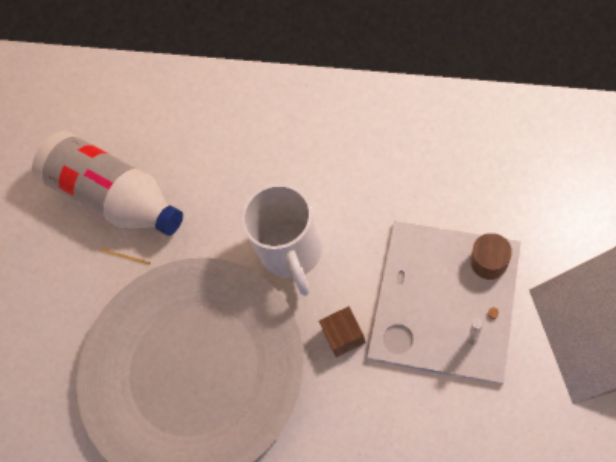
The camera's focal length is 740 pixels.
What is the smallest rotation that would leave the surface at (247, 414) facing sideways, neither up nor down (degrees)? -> 72 deg.
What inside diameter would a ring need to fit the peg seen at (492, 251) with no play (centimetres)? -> 4 cm.
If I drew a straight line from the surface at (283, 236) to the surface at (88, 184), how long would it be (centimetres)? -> 21 cm.
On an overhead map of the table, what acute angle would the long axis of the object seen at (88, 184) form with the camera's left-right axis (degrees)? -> 32 deg.
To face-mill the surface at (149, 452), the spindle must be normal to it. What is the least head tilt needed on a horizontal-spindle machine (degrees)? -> 75 deg.
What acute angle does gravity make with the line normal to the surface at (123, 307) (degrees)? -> 14 deg.
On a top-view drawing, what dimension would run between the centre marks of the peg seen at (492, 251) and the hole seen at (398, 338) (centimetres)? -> 12 cm.
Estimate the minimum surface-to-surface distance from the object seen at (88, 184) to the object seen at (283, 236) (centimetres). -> 8 cm.
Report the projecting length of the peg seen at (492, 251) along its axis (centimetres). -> 3 cm.
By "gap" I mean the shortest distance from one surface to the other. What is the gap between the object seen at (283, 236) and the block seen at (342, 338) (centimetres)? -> 3 cm.
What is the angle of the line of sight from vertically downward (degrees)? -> 23 deg.
